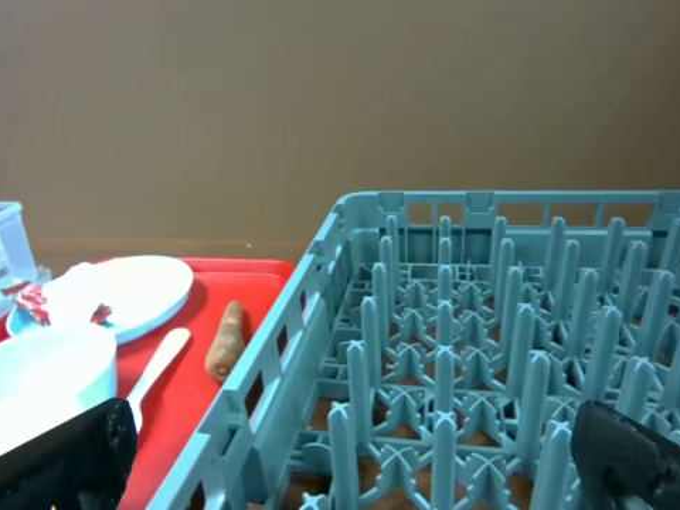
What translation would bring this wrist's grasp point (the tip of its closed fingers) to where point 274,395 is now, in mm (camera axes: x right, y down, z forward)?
(-43, 52, 190)

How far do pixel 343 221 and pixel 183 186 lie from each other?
0.295 meters

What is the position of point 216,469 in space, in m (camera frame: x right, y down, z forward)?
(-0.058, 0.100, 0.215)

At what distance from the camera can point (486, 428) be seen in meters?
0.310

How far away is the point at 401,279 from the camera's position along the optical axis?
499 millimetres

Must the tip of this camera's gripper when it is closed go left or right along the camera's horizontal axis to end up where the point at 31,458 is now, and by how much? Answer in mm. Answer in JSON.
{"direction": "left", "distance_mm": 48}

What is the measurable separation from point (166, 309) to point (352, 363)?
26.7 centimetres

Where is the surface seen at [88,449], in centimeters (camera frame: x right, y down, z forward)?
(-4.3, 3.4, 8.0)

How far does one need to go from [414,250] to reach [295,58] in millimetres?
274

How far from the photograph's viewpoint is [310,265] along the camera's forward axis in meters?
0.369

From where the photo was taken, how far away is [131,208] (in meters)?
0.700

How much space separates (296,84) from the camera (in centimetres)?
57.3

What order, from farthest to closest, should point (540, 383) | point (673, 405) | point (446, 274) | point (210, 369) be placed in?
point (446, 274), point (210, 369), point (673, 405), point (540, 383)

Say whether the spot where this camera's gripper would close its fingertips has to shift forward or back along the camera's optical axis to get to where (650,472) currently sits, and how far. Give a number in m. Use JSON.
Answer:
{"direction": "back", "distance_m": 0.025}

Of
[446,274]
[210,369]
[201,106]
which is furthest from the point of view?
[201,106]

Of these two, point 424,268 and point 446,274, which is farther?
point 424,268

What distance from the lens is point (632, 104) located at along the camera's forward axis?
20.04 inches

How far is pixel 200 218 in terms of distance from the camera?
26.94 inches

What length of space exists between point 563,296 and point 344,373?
0.205 m

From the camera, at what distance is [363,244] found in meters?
0.531

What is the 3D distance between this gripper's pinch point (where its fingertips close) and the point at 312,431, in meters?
0.241

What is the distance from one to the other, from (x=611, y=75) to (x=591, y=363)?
0.360m

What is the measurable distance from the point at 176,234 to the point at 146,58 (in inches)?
9.73

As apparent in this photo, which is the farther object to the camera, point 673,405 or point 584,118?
point 584,118

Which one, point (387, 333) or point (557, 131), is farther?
point (557, 131)

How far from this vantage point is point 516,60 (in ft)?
1.685

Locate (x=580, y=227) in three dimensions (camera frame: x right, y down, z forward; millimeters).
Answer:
(257, -30, 482)
